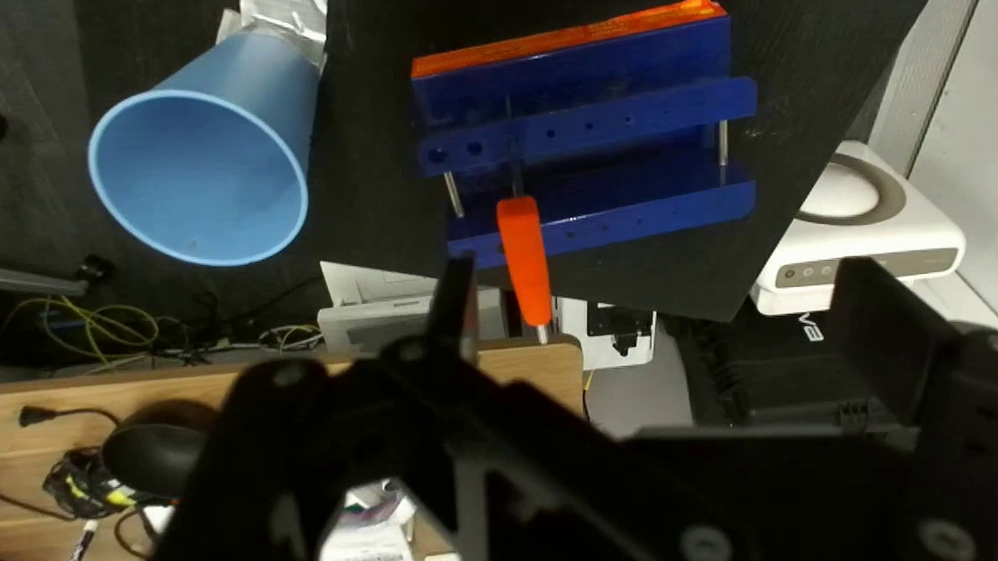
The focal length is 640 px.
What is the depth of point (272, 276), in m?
1.698
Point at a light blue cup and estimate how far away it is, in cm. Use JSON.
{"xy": [198, 147], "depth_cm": 34.6}
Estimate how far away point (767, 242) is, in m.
0.497
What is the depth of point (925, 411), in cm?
9.1
